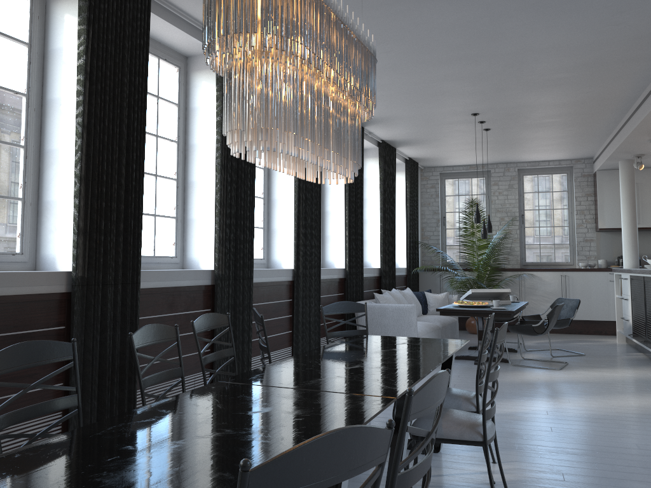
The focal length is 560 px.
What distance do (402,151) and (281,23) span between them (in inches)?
326

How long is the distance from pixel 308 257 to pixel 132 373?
297 centimetres

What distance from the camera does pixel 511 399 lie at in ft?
17.2

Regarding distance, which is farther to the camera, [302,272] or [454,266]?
[454,266]

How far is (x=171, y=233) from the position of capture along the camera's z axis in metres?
5.03

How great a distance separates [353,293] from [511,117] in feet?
10.8

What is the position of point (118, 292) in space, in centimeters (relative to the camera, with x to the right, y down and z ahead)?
(-141, 48, 383)

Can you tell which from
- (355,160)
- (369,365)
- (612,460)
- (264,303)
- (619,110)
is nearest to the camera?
(355,160)

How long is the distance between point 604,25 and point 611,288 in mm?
6535

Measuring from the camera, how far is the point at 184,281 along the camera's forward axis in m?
4.60

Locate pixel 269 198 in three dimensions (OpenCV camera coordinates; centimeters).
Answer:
(-66, -27, 659)

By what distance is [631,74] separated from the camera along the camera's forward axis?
610 centimetres

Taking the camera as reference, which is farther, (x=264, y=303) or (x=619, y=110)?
(x=619, y=110)

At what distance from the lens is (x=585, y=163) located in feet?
35.6

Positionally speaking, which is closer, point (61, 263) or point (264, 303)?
point (61, 263)

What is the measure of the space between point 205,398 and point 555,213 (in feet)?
33.2

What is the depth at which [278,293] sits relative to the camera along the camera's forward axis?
238 inches

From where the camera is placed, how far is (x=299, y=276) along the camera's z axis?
6361 mm

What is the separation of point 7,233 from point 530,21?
14.2 ft

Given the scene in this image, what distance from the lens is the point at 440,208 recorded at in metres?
11.7

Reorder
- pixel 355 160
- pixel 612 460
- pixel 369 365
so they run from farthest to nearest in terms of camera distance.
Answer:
pixel 612 460 > pixel 369 365 > pixel 355 160

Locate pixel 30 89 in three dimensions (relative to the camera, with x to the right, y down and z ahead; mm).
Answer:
(-1950, -871, 3729)

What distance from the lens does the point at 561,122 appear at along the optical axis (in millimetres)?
8151
